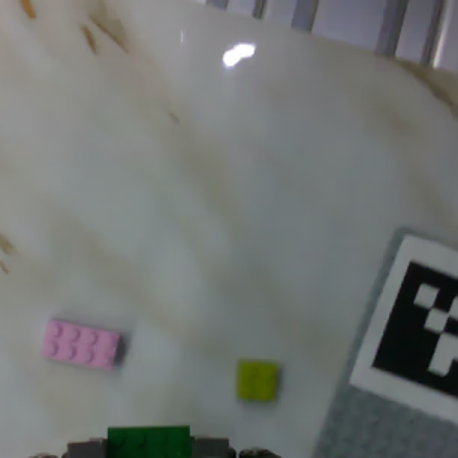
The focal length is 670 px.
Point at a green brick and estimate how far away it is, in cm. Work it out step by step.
Position in the image: (256, 374)
Edges: (237, 380), (277, 380)
Span in pixels = 277 − 237 = 40 px
Real span ≈ 1.8 cm
Distance from the camera = focal length × real span ÷ span in pixels = 670 × 1.8 ÷ 40 = 30.1 cm
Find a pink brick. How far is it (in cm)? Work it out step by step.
Position in the image: (81, 344)
Edges: (46, 338), (116, 352)
Span in pixels = √((116 − 46)² + (352 − 338)²) = 71 px
Real span ≈ 3.2 cm
Distance from the camera = focal length × real span ÷ span in pixels = 670 × 3.2 ÷ 71 = 30.2 cm
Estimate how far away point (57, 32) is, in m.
0.305
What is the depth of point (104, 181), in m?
0.306
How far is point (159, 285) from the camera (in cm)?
30.8
